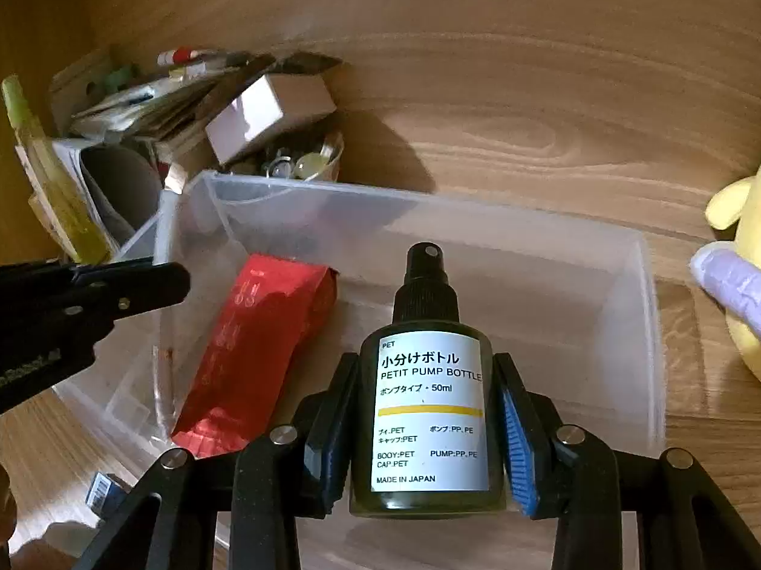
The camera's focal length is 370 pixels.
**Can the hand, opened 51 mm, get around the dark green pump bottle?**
Yes.

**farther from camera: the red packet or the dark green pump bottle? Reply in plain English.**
Looks like the red packet.

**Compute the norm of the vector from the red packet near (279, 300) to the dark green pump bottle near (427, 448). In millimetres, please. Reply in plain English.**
I get 142 mm.

